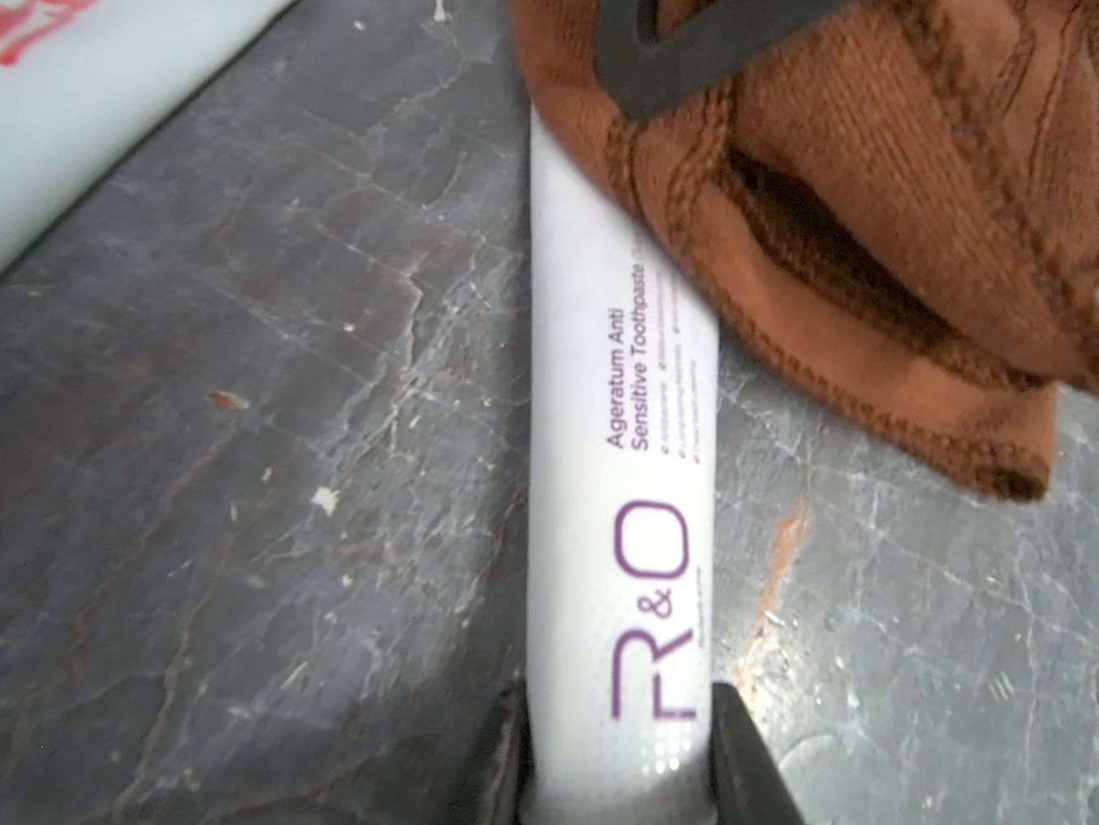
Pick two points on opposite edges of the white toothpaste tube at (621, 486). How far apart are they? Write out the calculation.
Real size ≈ 3.2 cm
Opposite edges: (529, 485), (713, 488)
Apparent size = √((713 − 529)² + (488 − 485)²) = 184 px
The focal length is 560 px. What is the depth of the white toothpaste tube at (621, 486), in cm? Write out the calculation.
Depth = focal length × real size ÷ apparent size = 560 × 3.2 ÷ 184 = 9.7 cm
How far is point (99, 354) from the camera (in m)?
0.100
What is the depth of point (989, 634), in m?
0.128
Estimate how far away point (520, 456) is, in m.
0.113
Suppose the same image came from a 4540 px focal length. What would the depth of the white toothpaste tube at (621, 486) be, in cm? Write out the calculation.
Depth = focal length × real size ÷ apparent size = 4540 × 3.2 ÷ 184 = 79.0 cm
